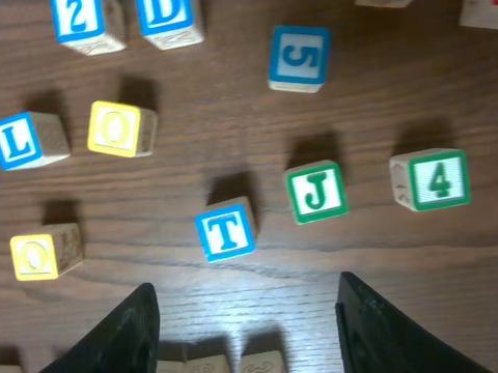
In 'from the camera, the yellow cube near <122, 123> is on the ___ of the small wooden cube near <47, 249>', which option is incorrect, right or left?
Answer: Left.
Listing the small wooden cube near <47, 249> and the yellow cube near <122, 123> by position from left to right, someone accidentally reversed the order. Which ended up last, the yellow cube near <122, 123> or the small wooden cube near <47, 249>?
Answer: The small wooden cube.
